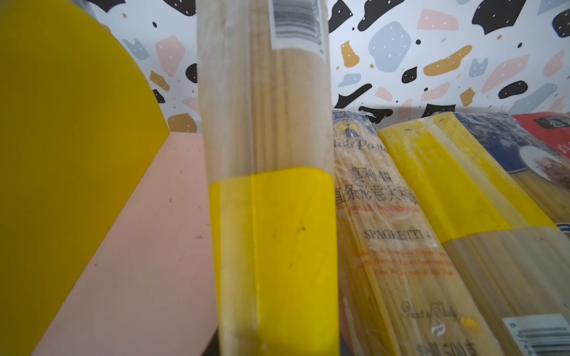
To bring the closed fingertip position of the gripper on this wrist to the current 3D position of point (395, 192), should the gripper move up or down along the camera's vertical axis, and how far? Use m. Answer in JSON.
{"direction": "up", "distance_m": 0.047}

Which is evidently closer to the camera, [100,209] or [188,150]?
[100,209]

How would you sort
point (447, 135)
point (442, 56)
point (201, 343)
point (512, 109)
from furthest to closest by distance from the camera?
point (512, 109) > point (442, 56) > point (447, 135) > point (201, 343)

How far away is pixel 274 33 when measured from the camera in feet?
0.219

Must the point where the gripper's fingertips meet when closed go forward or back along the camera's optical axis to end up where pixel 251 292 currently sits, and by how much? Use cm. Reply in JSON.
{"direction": "back", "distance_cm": 4.3}

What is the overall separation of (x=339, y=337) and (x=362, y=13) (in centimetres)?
32.2

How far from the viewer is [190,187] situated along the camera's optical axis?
0.185 meters

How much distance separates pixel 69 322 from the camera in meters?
0.119

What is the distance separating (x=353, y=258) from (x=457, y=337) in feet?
0.177

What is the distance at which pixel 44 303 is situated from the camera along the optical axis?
0.382ft

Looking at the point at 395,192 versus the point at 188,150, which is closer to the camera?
the point at 395,192

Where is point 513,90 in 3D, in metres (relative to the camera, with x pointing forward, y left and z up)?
(0.312, -0.362, 0.141)

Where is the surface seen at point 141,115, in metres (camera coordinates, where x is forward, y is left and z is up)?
(0.195, 0.136, 0.065)

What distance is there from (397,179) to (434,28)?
240 mm

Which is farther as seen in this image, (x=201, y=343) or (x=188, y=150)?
(x=188, y=150)

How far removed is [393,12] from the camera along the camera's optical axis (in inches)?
9.79

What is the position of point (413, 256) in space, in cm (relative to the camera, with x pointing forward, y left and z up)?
(11.6, -7.7, -3.8)

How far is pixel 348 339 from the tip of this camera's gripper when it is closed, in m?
0.045

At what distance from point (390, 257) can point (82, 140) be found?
0.693ft

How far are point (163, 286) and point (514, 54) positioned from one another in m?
0.487

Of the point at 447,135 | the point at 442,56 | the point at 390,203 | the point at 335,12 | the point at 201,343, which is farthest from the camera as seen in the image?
the point at 442,56

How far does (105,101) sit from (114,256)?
0.110m

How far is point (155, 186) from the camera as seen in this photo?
0.183m

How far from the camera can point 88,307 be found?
0.124 m

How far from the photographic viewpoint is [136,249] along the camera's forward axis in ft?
0.482

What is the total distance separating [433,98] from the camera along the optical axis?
324 millimetres

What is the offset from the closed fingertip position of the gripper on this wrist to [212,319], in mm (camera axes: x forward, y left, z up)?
(29, 41, -25)
